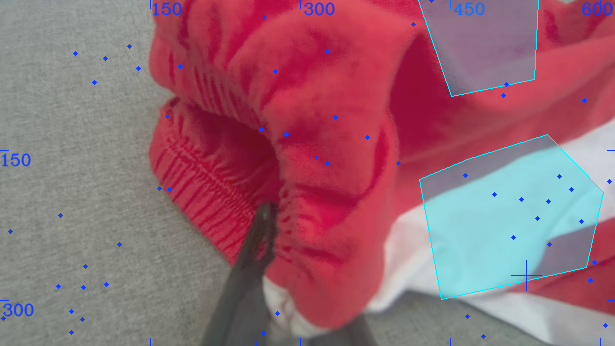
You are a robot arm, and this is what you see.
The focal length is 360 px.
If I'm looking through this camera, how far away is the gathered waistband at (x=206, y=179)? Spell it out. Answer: Eleven centimetres
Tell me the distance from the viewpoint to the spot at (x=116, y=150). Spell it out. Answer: Thirteen centimetres
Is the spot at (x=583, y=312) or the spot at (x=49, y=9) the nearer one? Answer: The spot at (x=583, y=312)
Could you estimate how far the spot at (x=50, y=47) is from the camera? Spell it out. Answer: Sixteen centimetres
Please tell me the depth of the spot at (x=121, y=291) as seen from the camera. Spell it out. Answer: Ten centimetres
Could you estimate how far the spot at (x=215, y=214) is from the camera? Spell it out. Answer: Eleven centimetres
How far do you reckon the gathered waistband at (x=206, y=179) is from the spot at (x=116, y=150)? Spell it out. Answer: Five centimetres
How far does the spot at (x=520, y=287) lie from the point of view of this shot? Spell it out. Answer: Twelve centimetres
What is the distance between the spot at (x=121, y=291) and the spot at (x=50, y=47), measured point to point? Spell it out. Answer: Thirteen centimetres
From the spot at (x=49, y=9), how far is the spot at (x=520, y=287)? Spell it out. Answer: Twenty-five centimetres
